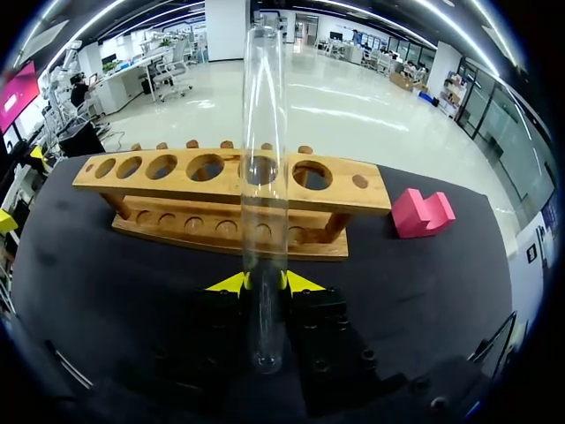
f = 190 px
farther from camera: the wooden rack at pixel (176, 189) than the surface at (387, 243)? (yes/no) No.
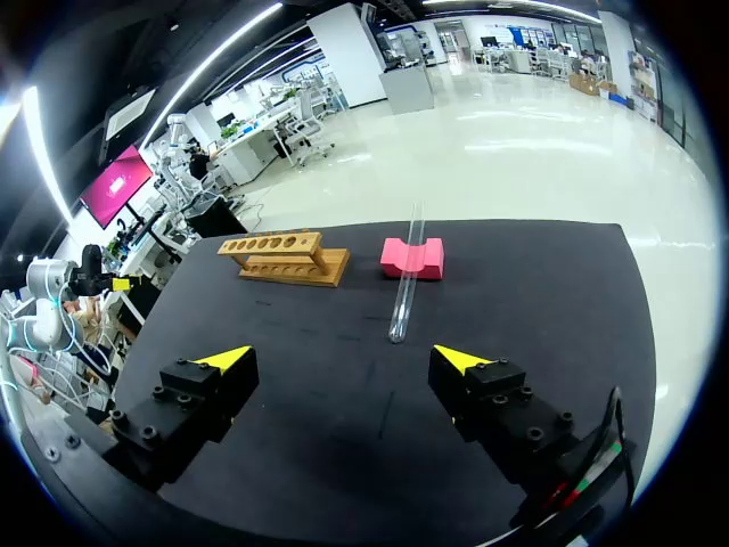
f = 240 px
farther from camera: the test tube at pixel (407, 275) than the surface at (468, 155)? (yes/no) No.
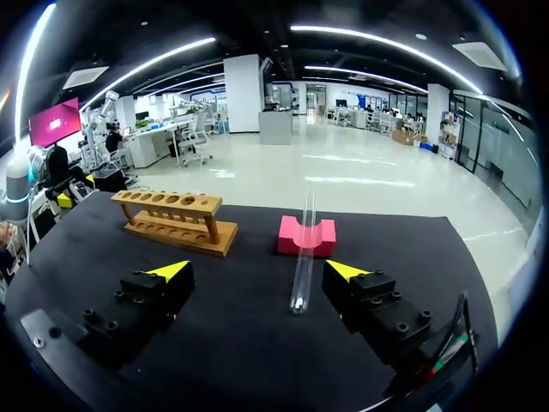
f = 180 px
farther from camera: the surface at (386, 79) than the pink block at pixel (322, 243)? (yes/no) Yes.
